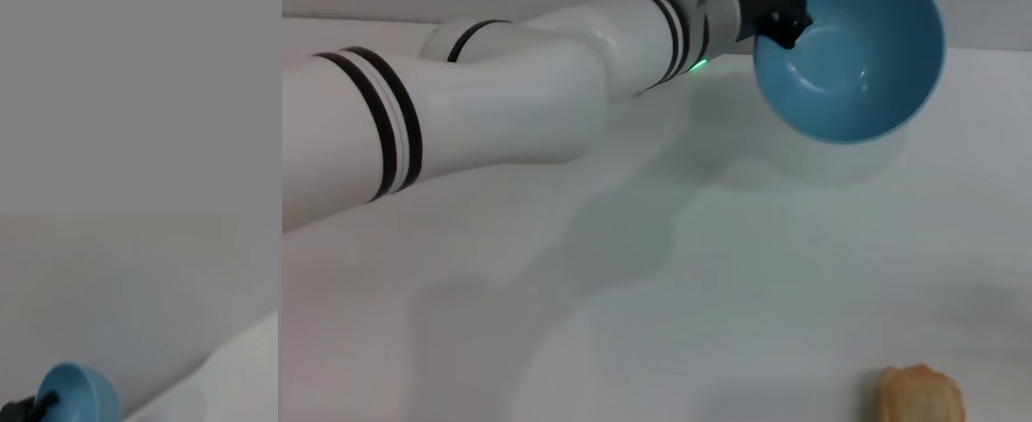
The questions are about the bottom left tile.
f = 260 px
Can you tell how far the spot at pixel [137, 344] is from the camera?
About 51.8 cm.
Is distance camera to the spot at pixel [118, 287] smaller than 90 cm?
Yes.
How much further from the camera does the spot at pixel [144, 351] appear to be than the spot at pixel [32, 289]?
About 7.5 cm.
